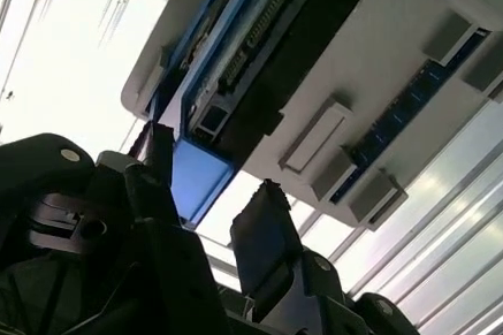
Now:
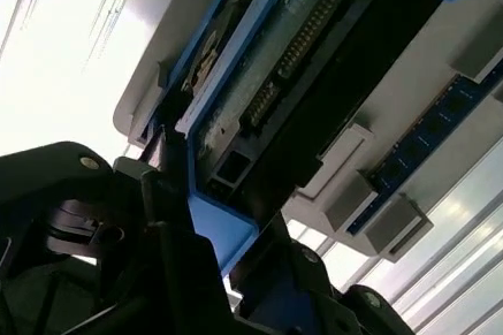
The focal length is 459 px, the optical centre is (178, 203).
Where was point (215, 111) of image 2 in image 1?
[203, 79]
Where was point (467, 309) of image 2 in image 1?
[446, 280]
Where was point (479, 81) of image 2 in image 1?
[444, 63]
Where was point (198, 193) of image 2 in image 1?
[186, 139]
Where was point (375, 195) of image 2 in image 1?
[355, 167]
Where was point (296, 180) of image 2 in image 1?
[262, 126]
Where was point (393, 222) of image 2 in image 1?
[372, 194]
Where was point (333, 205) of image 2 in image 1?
[318, 178]
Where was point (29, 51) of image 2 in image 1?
[47, 36]
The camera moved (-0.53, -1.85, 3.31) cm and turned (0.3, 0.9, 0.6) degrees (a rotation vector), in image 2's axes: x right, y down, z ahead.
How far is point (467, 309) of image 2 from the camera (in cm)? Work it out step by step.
Match in image 1: (446, 280)
Lens distortion: small
With the camera's turn undone = (446, 280) rotated by (-0.3, -0.9, -0.6) degrees = (437, 279)
Shift in x = 437 - 467 = -30 px
Pixels from centre = 437 - 178 = 259 px
Depth = (focal length * move right - pixels from centre * move ahead) / shift = (459 * (-0.53) - 259 * 3.31) / (-30) = (-243.27 - 857.29) / (-30) = -1100.56 / (-30) = 36.7 cm
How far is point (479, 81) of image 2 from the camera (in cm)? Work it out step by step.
Match in image 1: (444, 63)
Lens distortion: small
With the camera's turn undone = (444, 63) rotated by (-0.3, -0.9, -0.6) degrees = (433, 64)
Shift in x = 433 - 479 = -46 px
Pixels from centre = 433 - 178 = 255 px
Depth = (focal length * move right - pixels from centre * move ahead) / shift = (459 * (-0.53) - 255 * 3.31) / (-46) = (-243.27 - 844.05) / (-46) = -1087.32 / (-46) = 23.6 cm
